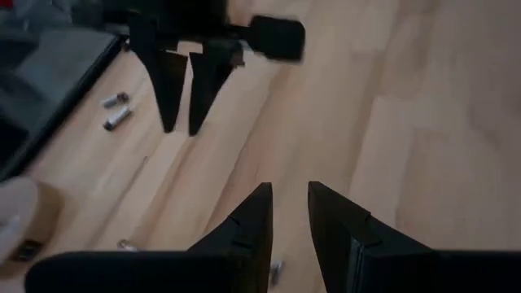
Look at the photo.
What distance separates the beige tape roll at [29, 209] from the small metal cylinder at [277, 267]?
13.8 inches

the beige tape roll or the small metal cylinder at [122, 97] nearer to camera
The beige tape roll

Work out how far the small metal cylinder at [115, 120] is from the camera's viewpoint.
17.0 inches

